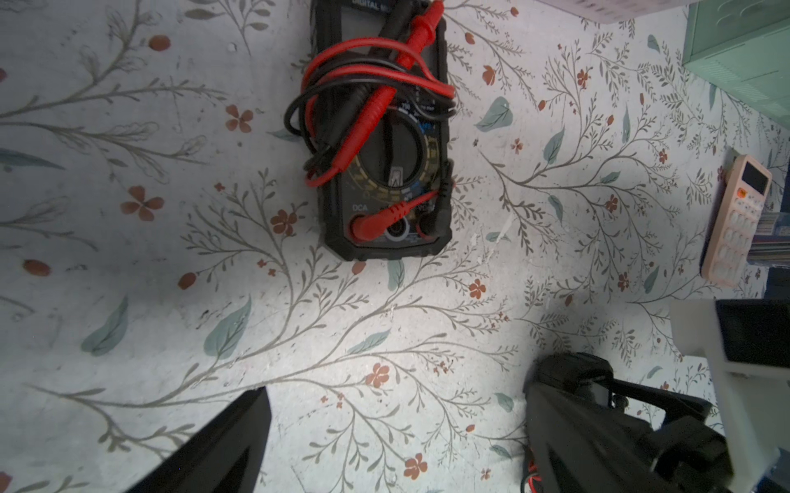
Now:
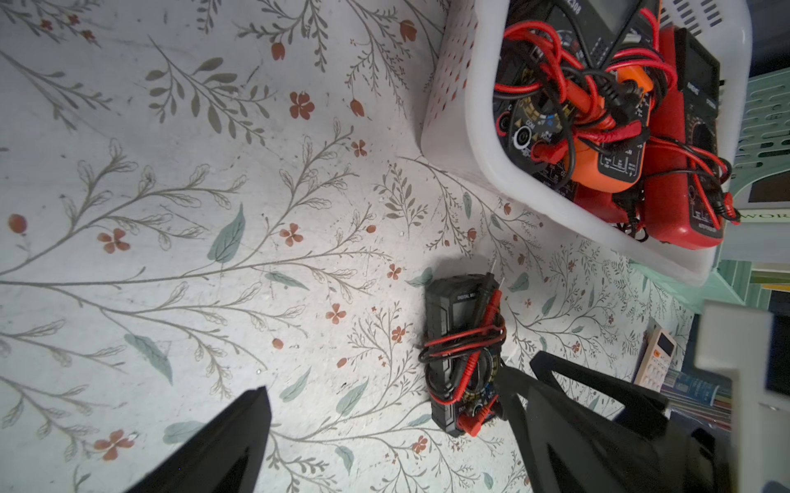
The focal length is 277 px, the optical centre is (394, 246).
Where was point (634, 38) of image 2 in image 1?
out of view
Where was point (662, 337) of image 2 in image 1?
[748, 168]
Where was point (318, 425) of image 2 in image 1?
[181, 379]
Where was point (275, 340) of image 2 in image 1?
[31, 264]
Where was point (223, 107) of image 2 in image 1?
out of view
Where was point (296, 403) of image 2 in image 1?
[123, 354]
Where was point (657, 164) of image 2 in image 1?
out of view
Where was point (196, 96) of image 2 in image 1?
out of view
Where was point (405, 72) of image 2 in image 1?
out of view
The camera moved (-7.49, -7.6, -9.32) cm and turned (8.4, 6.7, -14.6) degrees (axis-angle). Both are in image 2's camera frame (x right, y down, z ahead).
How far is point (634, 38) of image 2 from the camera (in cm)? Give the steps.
Match in image 1: out of view, so can't triangulate
Depth ~ 19.7 cm
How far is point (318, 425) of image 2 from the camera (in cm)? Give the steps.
Match in image 1: (181, 379)
Lens distortion: small, but non-square pixels can throw off triangulation
Depth ~ 20.5 cm
